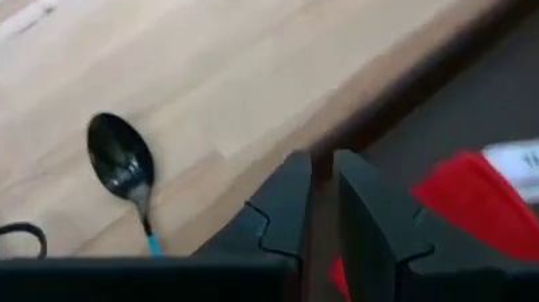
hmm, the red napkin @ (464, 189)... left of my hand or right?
Right.
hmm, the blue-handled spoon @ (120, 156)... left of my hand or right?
Left.
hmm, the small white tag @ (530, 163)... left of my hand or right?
Right.
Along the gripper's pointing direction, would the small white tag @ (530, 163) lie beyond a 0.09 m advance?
yes
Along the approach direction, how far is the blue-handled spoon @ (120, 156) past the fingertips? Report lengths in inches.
I'd say 6.8 in.
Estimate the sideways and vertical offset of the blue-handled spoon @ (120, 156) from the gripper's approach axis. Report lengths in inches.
Move the gripper 5.0 in to the left and 3.4 in down.
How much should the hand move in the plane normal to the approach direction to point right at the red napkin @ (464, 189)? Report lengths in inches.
In the gripper's own frame, pointing the fingers straight at the red napkin @ (464, 189) calls for a shift of 3.9 in to the right and 3.5 in down.
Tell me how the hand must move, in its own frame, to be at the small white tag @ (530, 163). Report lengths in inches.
The fingertips will meet the small white tag @ (530, 163) after a gripper-frame move of 5.8 in to the right, 3.2 in down and 6.1 in forward.
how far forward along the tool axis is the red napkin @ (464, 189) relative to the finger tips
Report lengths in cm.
Roughly 13.6 cm ahead of the tips.
